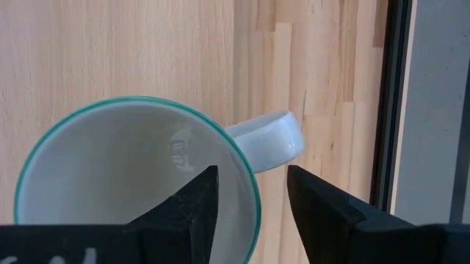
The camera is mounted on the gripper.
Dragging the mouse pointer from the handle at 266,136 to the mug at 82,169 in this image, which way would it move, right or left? left
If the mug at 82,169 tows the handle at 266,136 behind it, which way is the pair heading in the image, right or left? left
